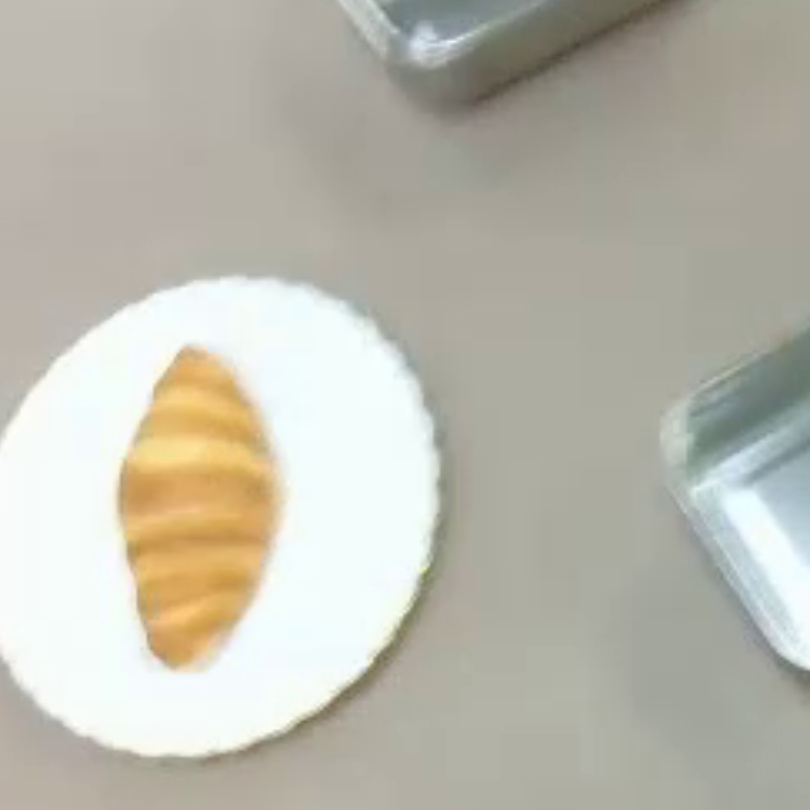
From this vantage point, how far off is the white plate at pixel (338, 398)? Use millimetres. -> 528
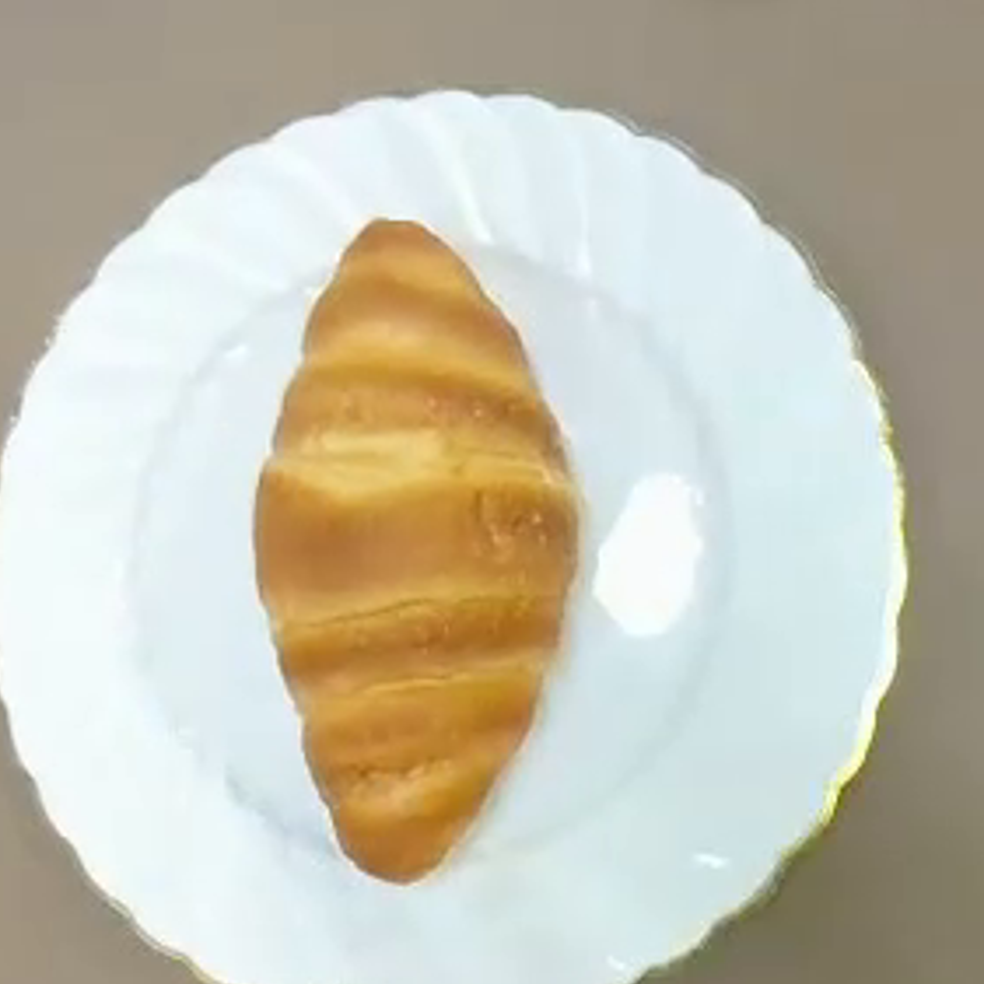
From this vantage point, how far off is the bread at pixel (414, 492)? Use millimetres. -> 247
